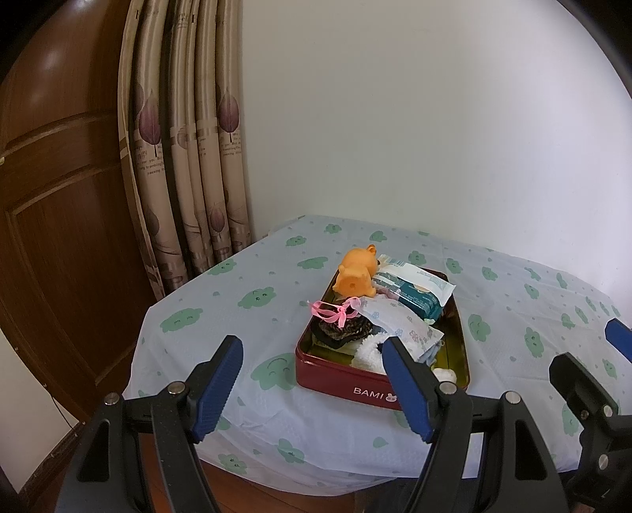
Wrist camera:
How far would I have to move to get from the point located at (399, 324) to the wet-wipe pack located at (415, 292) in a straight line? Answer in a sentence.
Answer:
The 3D distance between the point located at (399, 324) and the wet-wipe pack located at (415, 292) comes to 8.7 centimeters.
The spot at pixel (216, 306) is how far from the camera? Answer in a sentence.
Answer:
The image puts the spot at pixel (216, 306) at a depth of 35.1 centimeters.
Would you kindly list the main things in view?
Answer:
There is a table with a printed cloth, a container of assorted items, a wooden door, a patterned curtain, a white wall and parts of the gripper.
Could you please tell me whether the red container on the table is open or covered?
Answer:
The red container is open, with items piled inside it.
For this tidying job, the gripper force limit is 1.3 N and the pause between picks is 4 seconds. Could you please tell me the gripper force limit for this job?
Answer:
The gripper force limit is 1.3 N.
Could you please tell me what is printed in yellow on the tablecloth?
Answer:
The prints are green, not yellow.
